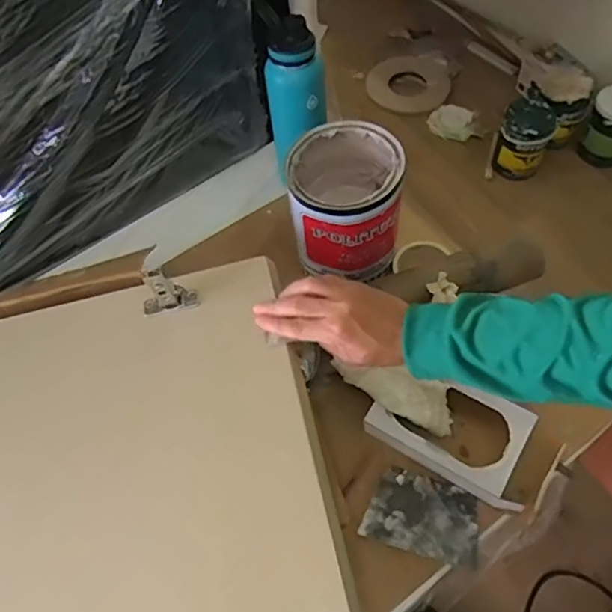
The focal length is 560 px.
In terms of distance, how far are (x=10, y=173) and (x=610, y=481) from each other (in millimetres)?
1113

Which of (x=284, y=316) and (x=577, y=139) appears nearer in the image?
(x=284, y=316)

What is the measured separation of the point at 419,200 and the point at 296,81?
44.95 inches

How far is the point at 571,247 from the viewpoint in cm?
188.3

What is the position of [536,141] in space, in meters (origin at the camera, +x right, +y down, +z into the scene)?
(0.748, -0.534, 1.829)

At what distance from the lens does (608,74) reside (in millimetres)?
2346

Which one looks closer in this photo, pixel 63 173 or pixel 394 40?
pixel 63 173

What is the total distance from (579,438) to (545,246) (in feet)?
4.228

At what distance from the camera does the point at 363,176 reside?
0.866 metres

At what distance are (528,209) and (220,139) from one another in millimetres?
1295

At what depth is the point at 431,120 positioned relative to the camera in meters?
2.181

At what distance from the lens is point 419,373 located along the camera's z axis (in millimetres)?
570

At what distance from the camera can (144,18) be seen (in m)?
0.719

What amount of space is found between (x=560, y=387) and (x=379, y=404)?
0.269 meters

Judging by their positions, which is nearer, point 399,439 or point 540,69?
point 399,439

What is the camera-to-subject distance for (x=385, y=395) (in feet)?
2.394

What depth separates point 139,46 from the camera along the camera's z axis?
0.750 meters

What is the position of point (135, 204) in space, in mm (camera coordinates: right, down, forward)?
(-307, -182, 1010)

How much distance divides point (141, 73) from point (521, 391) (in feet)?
2.110

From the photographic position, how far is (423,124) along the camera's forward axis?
2.162 meters

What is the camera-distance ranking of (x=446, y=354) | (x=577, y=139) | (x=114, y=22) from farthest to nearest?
(x=577, y=139) > (x=114, y=22) > (x=446, y=354)

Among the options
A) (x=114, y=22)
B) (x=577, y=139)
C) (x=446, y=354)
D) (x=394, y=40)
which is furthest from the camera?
(x=394, y=40)

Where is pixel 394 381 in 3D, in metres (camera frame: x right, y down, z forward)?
(0.115, 0.099, 0.731)
